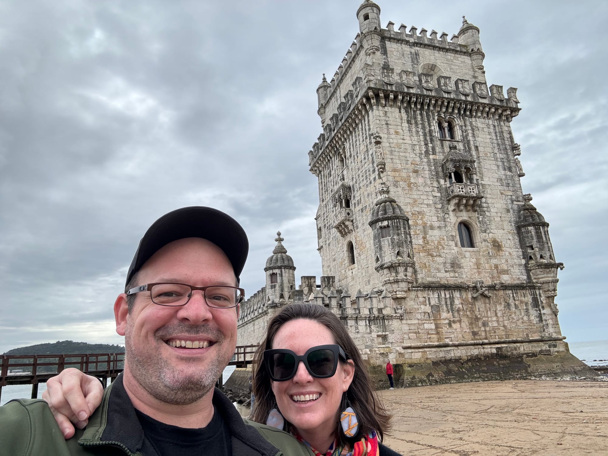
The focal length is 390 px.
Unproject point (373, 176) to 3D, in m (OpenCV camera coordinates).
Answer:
(3.29, -2.45, 18.59)

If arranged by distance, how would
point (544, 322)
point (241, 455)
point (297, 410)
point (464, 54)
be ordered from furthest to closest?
point (464, 54) > point (544, 322) > point (297, 410) > point (241, 455)

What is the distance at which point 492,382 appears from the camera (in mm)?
15492

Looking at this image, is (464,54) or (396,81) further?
(464,54)

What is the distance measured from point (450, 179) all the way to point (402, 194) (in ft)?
9.01

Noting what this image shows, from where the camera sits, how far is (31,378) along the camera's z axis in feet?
49.7

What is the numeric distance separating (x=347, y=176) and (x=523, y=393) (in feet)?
42.2

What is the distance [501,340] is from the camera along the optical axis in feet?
57.1

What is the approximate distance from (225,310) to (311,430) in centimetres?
114

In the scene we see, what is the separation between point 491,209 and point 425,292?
233 inches

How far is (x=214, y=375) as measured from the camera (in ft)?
6.49

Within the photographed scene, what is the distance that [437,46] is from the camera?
2220cm

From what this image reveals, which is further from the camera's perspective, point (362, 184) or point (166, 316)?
point (362, 184)

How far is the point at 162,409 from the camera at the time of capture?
6.13ft

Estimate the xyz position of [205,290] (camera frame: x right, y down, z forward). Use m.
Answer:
(-0.52, 0.33, 2.07)

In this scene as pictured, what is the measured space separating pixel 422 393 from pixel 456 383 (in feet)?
10.2

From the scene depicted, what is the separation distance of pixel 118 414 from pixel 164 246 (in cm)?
84

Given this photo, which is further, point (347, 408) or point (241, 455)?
point (347, 408)

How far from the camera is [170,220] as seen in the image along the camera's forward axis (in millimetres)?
2064

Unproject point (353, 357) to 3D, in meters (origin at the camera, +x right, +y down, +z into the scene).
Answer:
(0.39, 1.01, 3.07)

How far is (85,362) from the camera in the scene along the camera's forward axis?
48.0ft

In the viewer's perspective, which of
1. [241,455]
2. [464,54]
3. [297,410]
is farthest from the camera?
[464,54]

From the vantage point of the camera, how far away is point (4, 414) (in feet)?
4.64
